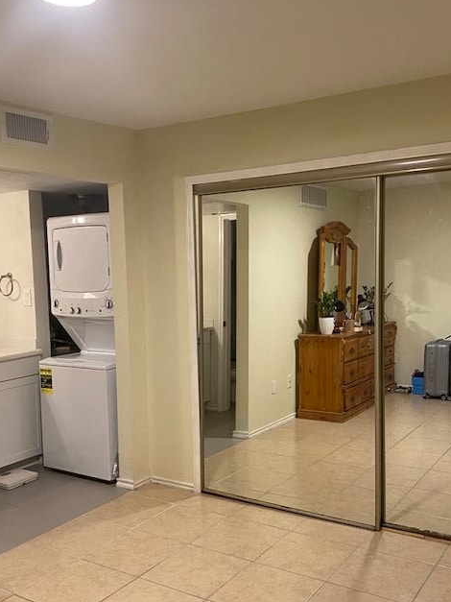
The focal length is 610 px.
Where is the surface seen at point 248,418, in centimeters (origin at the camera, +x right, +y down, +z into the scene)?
(17, 87, 456)

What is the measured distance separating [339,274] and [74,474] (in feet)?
7.81

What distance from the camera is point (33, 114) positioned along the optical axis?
338 cm

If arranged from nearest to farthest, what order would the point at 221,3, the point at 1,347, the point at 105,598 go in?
1. the point at 221,3
2. the point at 105,598
3. the point at 1,347

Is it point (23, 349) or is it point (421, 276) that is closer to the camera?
point (421, 276)

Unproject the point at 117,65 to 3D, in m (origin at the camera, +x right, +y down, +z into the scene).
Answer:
(-0.48, -1.04, 2.67)

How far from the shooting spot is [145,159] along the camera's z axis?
13.3 ft

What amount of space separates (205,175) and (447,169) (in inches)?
57.7

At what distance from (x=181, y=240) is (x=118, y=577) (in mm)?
1984

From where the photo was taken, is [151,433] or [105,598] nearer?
[105,598]

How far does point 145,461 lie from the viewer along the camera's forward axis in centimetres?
420

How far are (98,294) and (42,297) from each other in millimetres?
766

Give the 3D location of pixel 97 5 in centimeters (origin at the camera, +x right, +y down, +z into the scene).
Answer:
(-43, -98, 202)

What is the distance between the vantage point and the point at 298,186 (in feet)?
12.3

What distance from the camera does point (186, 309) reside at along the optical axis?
3.95 m

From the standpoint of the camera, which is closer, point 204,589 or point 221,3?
point 221,3

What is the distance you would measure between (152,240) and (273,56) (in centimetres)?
176

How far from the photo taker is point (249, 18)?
2178 millimetres

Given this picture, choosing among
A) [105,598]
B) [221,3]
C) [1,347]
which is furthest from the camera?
[1,347]

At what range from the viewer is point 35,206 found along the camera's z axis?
4789 millimetres

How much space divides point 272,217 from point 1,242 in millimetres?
2277

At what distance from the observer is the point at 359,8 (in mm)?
2092

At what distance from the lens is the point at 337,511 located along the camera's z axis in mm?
3591
